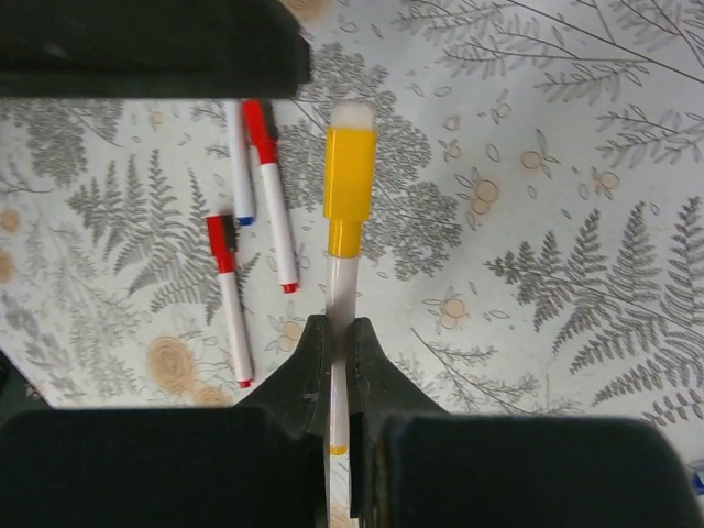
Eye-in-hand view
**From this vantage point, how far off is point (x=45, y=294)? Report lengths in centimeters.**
Roughly 35.0 cm from the viewpoint.

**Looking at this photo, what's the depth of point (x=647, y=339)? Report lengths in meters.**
Approximately 0.213 m.

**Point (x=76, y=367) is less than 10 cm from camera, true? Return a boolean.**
False

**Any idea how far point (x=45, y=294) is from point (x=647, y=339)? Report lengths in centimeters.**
38.7 cm or so.

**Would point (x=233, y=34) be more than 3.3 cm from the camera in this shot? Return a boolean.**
True

